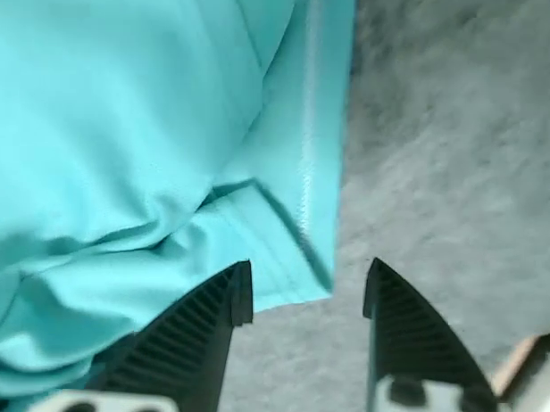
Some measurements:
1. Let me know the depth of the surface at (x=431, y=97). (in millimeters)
149
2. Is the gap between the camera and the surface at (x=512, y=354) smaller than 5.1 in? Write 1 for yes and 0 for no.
0
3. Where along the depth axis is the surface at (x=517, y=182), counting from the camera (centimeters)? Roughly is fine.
17
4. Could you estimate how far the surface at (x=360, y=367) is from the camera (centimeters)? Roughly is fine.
24
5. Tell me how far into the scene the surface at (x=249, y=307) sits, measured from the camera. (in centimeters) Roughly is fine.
13
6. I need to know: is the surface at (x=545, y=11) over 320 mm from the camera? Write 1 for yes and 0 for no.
0
